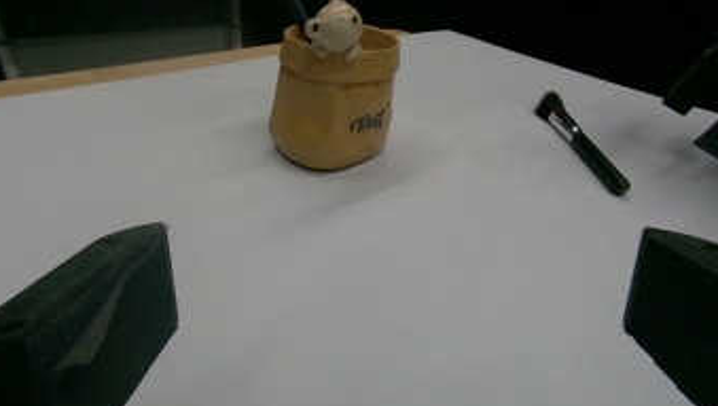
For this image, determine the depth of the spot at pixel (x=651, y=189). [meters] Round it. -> 0.34
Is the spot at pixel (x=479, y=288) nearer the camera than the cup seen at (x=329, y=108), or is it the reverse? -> spot at pixel (x=479, y=288)
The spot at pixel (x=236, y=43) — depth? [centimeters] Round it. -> 180
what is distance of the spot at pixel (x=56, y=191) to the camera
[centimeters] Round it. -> 26
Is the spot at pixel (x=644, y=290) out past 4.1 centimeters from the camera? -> Yes
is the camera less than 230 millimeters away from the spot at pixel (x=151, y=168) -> No
